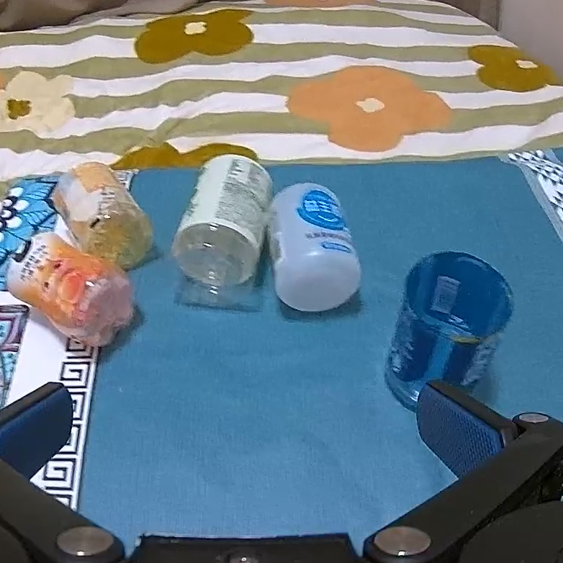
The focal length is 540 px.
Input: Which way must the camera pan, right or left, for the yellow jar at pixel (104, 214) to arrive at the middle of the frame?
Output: left
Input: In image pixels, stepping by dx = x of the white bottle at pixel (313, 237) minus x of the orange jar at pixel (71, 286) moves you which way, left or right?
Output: right
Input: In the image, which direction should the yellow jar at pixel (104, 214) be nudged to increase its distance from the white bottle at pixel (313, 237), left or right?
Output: left
